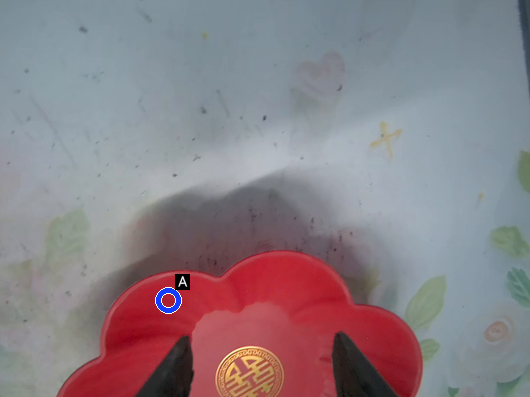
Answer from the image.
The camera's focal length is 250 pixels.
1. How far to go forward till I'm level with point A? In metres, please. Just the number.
0.062
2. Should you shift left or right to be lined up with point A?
left
